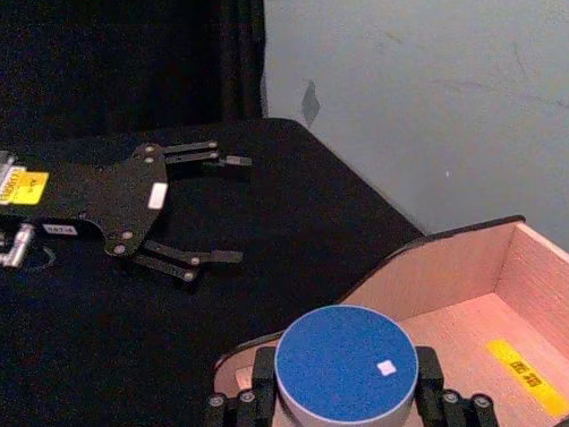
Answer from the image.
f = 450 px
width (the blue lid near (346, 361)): 5 centimeters
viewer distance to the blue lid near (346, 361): 15 centimeters
